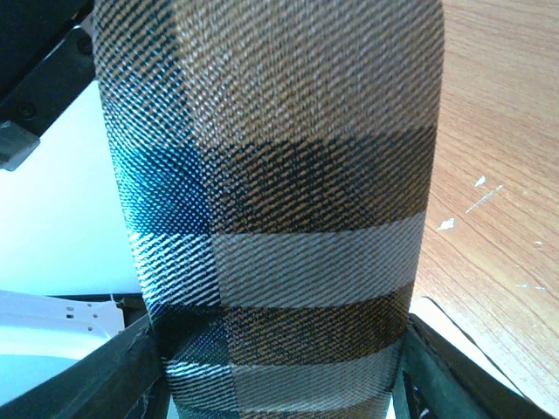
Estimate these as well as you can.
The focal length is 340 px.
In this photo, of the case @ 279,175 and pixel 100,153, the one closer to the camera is the case @ 279,175.
